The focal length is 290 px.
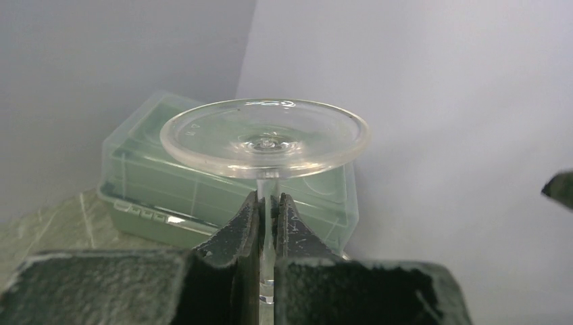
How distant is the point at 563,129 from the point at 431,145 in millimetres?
168

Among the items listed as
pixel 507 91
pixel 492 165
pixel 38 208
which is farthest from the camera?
pixel 38 208

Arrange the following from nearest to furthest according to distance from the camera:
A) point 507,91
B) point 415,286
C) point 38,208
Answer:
1. point 415,286
2. point 507,91
3. point 38,208

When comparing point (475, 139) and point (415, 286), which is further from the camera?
point (475, 139)

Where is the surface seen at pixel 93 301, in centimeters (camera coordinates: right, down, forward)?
(-2.1, 1.5, 3.2)

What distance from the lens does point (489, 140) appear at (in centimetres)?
44.8

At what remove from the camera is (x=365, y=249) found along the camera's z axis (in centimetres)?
67.9

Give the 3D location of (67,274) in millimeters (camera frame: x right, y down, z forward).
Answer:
(-25, 13, 33)

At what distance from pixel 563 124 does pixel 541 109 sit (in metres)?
0.032

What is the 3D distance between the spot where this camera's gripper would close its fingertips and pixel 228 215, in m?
0.340

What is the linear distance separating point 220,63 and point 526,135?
57.9 cm

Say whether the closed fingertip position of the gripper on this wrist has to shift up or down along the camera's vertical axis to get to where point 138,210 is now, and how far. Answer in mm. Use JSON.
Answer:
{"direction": "down", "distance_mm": 55}

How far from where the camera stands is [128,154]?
1.379 feet

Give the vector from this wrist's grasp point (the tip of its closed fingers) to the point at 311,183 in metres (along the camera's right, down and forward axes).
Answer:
(0.048, 0.014, 0.323)

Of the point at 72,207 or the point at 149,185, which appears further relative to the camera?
the point at 72,207

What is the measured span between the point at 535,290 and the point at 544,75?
0.352m

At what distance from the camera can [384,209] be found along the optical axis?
2.000 ft

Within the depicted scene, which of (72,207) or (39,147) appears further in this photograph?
(72,207)

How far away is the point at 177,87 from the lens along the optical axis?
23.88 inches

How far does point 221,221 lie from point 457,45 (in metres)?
0.453

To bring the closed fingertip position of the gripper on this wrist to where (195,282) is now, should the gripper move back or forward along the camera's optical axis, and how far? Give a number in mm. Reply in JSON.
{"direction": "back", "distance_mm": 113}

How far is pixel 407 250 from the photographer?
0.610m

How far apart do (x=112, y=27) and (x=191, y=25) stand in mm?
143

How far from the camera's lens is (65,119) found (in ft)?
1.555

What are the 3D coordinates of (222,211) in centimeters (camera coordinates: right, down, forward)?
(-10.1, 7.5, 46.7)

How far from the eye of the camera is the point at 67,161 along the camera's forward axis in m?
0.518

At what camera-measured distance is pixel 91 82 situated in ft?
1.542
